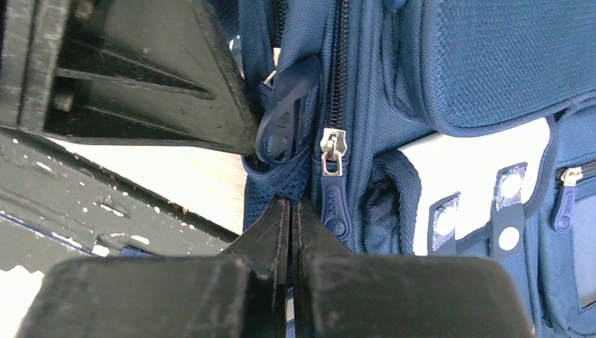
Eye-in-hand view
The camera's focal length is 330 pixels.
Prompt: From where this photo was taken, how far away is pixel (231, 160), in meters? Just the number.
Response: 0.265

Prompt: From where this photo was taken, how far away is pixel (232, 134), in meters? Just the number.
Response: 0.130

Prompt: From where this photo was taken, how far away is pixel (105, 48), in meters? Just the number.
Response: 0.095

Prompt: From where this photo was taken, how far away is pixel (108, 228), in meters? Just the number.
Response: 0.268

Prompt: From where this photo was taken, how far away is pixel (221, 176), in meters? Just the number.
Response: 0.267

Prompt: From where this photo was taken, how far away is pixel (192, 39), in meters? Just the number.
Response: 0.100

